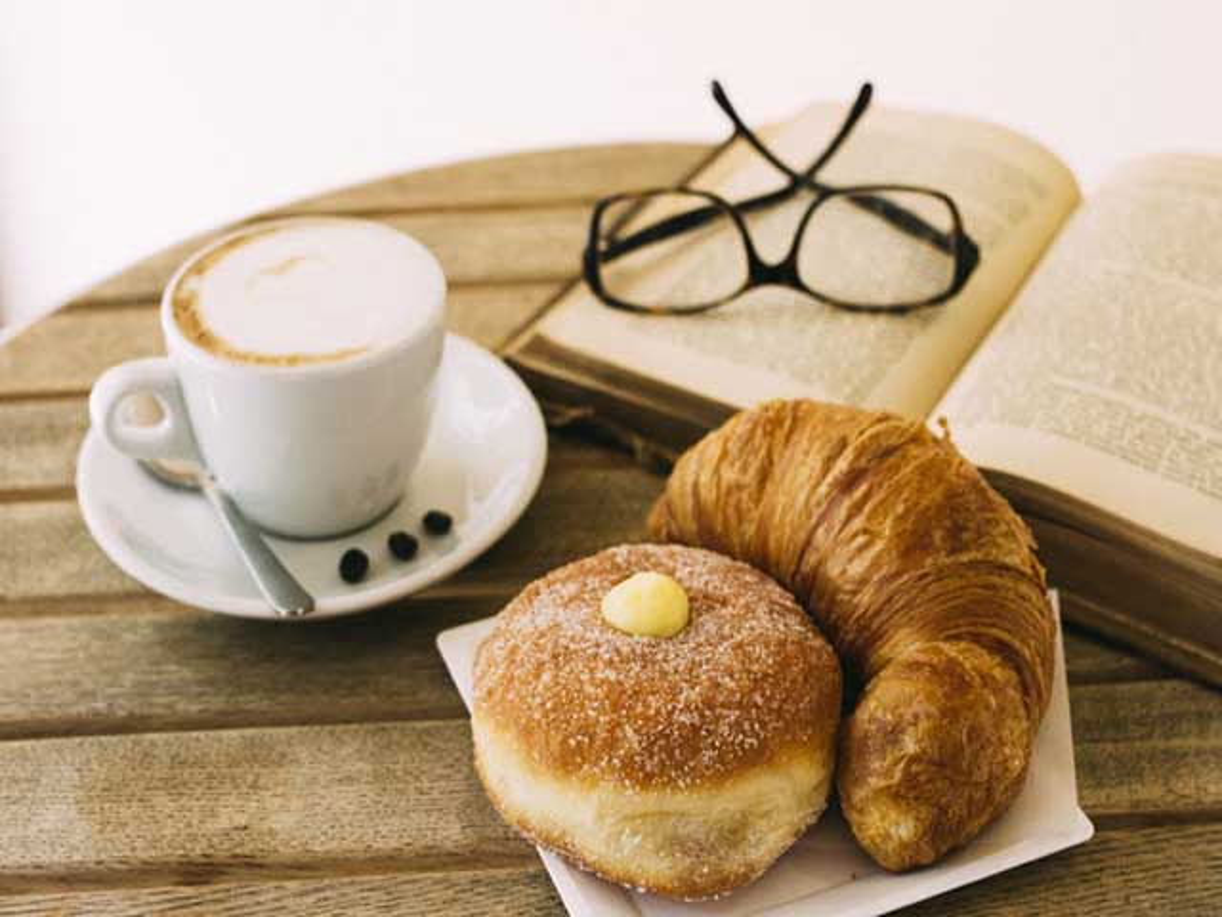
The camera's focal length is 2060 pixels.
Roughly how long would you say the eyeglasses seen at (820, 249) is?

roughly 13.9 cm

How wide is the white ceramic cup seen at (289, 413), for grasping purposes?

roughly 9.4 cm

Check the length of the white saucer seen at (447, 480).

roughly 14.0 cm

